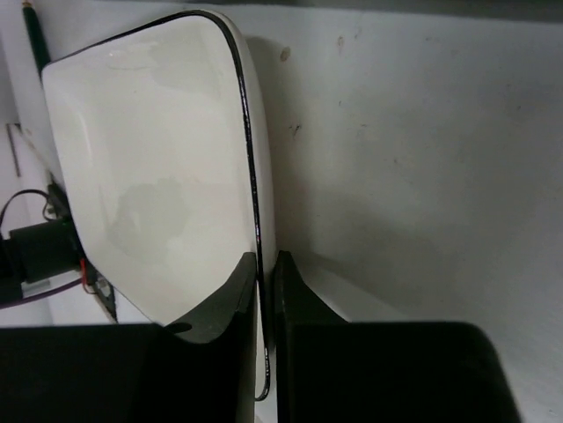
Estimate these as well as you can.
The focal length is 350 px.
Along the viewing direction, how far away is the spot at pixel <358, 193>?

11.8 cm.

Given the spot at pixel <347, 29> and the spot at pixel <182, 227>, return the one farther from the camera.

The spot at pixel <182, 227>.

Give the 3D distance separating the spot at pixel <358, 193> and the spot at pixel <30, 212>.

68.1 cm.

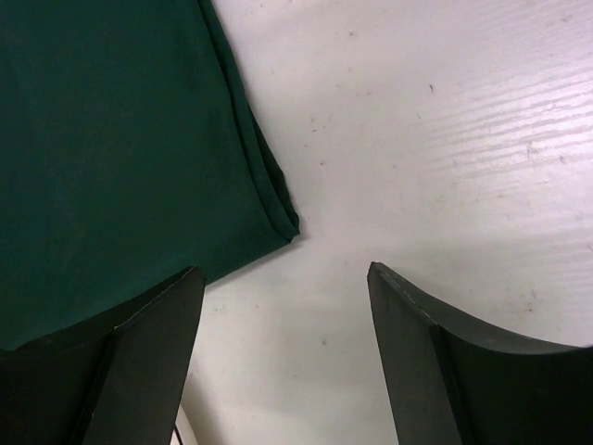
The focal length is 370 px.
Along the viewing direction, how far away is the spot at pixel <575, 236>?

13.2 cm.

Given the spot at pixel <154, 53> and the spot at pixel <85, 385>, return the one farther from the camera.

The spot at pixel <154, 53>.

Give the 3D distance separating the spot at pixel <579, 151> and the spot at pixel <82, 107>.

29.5 cm.

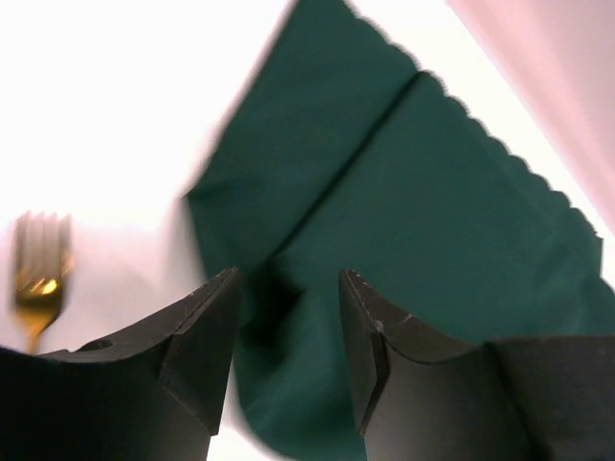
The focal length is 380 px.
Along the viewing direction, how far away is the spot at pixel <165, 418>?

7.2 cm.

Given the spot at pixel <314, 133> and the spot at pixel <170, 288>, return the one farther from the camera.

The spot at pixel <314, 133>.

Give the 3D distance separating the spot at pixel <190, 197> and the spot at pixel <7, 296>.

10.5 cm.

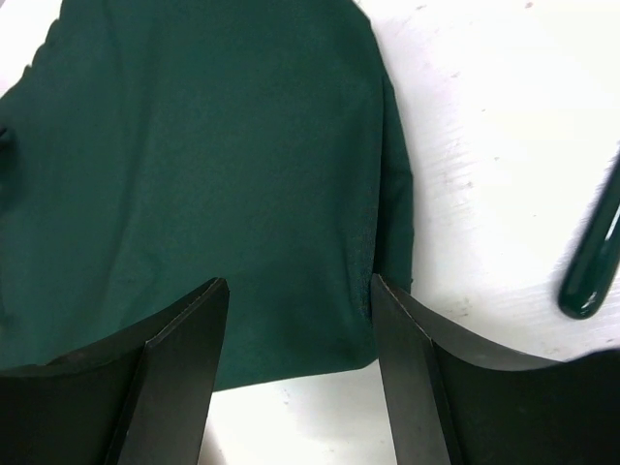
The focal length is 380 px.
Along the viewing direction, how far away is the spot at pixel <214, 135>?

22.2 cm.

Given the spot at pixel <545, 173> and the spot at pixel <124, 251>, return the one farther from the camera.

The spot at pixel <124, 251>.

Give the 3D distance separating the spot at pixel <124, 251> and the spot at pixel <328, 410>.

16.9 cm.

